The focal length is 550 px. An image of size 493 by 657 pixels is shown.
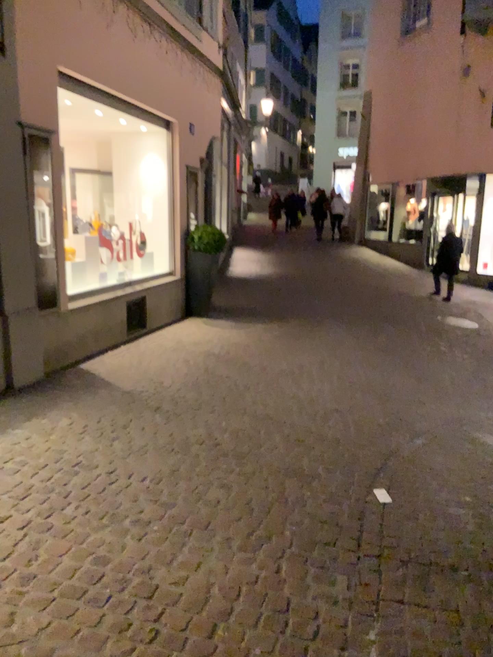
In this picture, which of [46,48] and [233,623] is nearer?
[233,623]

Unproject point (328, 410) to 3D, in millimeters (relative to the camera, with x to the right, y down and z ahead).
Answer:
(711, 764, 4695)

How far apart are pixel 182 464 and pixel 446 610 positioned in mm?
1664

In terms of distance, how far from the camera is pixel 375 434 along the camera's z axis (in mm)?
4254

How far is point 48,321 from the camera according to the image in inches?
182

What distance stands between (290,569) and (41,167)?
3687 mm

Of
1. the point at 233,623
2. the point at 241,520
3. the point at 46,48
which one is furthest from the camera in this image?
the point at 46,48

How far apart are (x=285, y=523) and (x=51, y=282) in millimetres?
3040

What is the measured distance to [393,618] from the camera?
206 cm

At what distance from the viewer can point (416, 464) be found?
3.67 m

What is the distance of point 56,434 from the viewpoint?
3.54m

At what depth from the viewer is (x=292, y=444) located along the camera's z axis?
12.6 ft

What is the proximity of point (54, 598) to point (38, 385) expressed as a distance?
8.80 feet

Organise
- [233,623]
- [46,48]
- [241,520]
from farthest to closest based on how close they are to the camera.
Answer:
1. [46,48]
2. [241,520]
3. [233,623]

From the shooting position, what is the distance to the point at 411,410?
16.3 feet

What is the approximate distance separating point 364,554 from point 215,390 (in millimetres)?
2562

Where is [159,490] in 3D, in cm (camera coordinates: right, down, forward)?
(-46, 90, 292)

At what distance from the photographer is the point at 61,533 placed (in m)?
2.42

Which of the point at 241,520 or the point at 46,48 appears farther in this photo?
the point at 46,48

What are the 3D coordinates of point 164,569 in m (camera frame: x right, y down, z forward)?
(-0.33, 1.01, 2.23)

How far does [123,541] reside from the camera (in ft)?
7.87

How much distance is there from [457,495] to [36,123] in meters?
4.11
